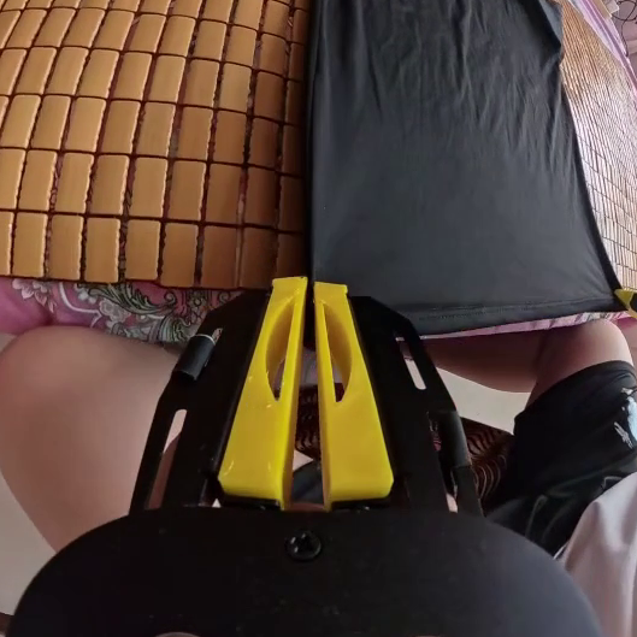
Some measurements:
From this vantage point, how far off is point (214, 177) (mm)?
Its depth is about 210 millimeters.
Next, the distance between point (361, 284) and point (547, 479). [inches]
Somewhere around 14.2 inches.
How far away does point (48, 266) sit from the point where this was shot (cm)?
Somewhere near 17.9 centimeters.
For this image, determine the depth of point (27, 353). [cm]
Roughly 18.0 centimeters.
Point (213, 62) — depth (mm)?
202 millimeters from the camera.
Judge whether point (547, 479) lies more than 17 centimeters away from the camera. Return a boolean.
True
